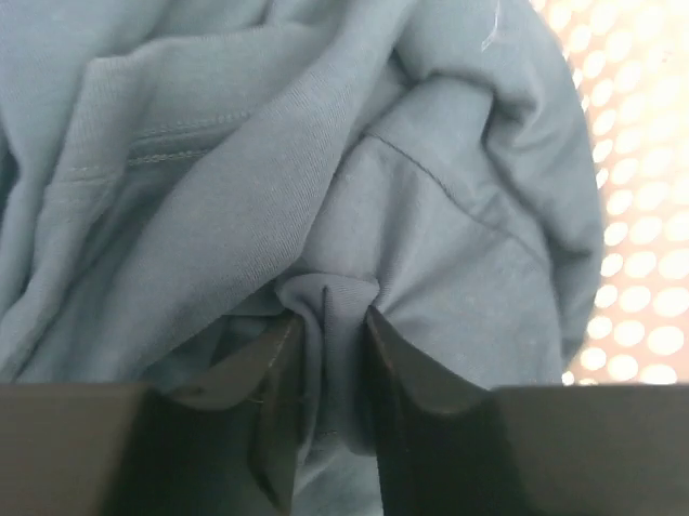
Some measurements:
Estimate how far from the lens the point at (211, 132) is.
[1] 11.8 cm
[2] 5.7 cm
1
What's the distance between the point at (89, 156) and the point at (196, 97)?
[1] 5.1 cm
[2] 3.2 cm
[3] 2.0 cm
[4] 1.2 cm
2
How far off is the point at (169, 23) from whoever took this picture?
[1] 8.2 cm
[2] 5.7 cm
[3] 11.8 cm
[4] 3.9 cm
3
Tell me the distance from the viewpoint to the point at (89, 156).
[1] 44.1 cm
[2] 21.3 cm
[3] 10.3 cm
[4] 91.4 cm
3
